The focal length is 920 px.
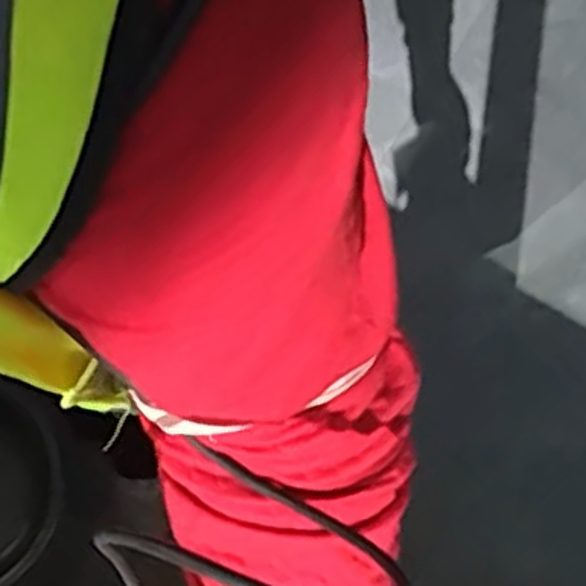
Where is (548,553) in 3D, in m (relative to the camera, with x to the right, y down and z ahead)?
(0.332, 0.337, 1.138)

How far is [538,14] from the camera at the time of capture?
1431 mm

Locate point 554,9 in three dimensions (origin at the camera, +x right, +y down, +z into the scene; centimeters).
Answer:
(40.0, -42.5, 144.0)

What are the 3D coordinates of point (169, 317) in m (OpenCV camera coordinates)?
(-0.033, 0.007, 0.259)

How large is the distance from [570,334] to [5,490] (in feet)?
2.471

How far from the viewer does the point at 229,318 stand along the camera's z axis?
0.260 meters

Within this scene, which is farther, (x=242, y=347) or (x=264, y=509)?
(x=264, y=509)

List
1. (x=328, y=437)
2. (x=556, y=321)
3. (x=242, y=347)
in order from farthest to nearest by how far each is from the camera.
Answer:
(x=556, y=321) > (x=328, y=437) > (x=242, y=347)

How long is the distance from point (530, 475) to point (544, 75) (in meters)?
0.601

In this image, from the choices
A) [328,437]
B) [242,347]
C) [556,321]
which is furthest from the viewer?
[556,321]

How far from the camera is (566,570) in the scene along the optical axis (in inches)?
44.28

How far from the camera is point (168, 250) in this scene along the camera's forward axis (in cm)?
23.9

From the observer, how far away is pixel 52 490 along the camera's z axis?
1.147 meters

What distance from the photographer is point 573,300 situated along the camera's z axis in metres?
1.254

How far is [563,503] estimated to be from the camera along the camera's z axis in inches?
45.77

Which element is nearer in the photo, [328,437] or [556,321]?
[328,437]

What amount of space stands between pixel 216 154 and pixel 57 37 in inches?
2.03

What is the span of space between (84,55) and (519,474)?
1.100 meters

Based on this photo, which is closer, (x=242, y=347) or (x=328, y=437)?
(x=242, y=347)

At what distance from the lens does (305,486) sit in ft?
1.074

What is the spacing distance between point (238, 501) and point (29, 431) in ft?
2.943

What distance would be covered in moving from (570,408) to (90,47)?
1.126 m

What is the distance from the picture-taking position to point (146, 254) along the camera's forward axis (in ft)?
0.792
